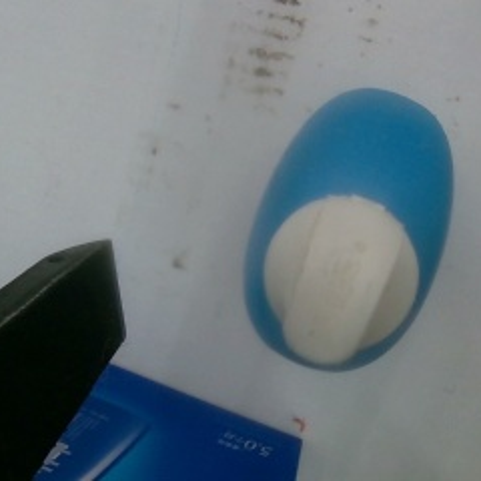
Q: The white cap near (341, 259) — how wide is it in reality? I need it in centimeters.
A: 3 centimeters
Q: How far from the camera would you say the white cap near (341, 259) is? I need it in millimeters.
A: 86 millimeters
